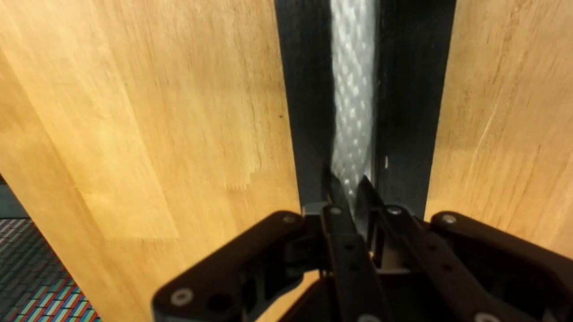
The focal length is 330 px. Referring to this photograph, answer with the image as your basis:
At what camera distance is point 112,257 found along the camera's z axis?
1.081 feet

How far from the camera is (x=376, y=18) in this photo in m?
0.127

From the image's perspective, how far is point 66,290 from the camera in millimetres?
910

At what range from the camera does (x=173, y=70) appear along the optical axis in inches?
8.19

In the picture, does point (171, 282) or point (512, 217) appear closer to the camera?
point (171, 282)

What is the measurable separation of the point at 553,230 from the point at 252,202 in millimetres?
226

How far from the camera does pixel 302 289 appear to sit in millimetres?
312

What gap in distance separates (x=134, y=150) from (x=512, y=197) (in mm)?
276

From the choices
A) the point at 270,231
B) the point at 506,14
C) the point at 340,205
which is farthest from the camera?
the point at 506,14

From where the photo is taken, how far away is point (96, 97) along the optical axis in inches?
8.93

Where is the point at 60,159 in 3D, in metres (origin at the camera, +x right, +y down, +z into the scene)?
(-0.182, -0.003, 0.263)

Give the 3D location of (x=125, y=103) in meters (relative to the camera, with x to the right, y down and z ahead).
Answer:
(-0.112, -0.041, 0.226)

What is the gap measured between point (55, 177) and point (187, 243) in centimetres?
12.3

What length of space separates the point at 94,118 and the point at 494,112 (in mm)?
266

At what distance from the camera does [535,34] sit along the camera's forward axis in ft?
0.564

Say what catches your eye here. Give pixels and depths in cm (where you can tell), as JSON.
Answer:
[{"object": "cord", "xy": [354, 80]}, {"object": "bar", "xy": [412, 99], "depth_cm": 14.2}]

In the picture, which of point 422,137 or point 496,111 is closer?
point 422,137

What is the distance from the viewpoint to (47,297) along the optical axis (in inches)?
35.38
